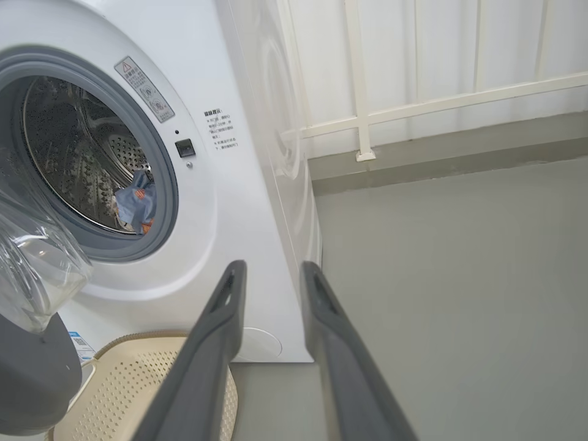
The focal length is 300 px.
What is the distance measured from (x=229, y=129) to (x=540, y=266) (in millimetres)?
686

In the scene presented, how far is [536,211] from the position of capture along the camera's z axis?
812mm

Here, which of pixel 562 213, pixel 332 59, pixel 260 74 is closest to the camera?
pixel 260 74

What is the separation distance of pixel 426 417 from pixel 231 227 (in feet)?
1.29

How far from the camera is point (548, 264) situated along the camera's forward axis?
648mm

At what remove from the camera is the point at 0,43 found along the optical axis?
1.038 ft

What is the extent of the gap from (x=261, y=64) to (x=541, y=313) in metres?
0.62

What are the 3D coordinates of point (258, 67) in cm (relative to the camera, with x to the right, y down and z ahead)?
(-4.6, -19.9, 38.5)

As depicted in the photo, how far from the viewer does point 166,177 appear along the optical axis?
39.4 cm

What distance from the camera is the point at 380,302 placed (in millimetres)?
654

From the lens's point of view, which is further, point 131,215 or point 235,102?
point 131,215

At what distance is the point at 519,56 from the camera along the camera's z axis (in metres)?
0.99

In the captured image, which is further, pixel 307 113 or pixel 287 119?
pixel 307 113

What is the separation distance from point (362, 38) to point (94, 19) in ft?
2.96

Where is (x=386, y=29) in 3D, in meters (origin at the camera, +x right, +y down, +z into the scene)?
(0.298, -0.616, 0.977)

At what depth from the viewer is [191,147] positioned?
36.9cm

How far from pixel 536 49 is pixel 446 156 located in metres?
0.42

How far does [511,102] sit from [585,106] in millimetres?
251

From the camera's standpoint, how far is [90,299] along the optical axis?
52.5cm

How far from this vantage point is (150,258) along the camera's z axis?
48.0cm

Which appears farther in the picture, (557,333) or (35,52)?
(557,333)

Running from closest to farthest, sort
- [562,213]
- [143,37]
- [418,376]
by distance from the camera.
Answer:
[143,37] < [418,376] < [562,213]

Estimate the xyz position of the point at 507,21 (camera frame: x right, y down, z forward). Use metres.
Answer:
(0.652, -0.607, 0.937)
